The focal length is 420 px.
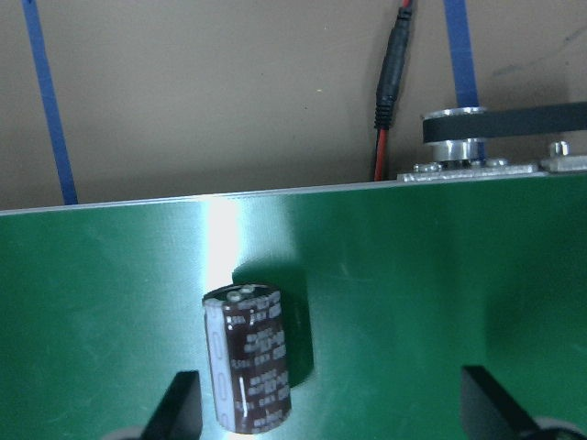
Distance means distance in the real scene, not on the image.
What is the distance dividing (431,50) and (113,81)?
7.27 inches

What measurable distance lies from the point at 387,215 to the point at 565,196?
0.205 ft

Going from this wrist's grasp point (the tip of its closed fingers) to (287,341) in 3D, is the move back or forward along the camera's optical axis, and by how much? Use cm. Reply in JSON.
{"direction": "forward", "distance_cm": 2.4}

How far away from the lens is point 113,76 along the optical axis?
25.6cm

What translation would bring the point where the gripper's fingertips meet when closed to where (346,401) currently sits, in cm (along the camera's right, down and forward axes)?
(1.0, 1.9, 2.3)

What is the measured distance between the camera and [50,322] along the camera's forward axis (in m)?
0.208

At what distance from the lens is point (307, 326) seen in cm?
18.1

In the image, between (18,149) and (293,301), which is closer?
(293,301)

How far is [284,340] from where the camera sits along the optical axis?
0.174 metres

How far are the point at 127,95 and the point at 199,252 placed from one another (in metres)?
0.128

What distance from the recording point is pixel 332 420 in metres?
0.185

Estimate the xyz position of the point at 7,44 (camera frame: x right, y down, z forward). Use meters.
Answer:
(-0.186, -0.110, 0.268)

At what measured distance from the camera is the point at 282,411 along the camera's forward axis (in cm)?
17.0

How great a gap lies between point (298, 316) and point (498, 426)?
0.086 meters

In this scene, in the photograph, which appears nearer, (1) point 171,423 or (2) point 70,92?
(1) point 171,423

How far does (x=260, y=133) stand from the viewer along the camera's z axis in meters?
0.241

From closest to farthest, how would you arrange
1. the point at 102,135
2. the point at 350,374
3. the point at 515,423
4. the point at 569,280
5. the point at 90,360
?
the point at 515,423 < the point at 569,280 < the point at 350,374 < the point at 90,360 < the point at 102,135

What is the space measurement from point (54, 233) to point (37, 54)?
5.39 inches

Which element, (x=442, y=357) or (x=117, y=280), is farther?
(x=117, y=280)

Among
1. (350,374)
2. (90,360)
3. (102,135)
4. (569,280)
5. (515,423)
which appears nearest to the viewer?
(515,423)

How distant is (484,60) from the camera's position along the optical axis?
0.212 m

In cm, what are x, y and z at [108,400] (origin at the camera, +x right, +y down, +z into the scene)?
(-9.4, 9.0, 20.8)

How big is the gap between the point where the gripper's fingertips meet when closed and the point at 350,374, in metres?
0.024

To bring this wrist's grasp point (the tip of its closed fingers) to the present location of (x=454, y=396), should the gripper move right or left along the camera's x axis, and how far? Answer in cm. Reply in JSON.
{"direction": "right", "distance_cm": 5.3}

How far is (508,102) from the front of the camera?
21.2 centimetres

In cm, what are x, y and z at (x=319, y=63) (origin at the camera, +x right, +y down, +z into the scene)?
(1.1, -8.3, 22.9)

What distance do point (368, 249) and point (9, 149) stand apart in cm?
25.0
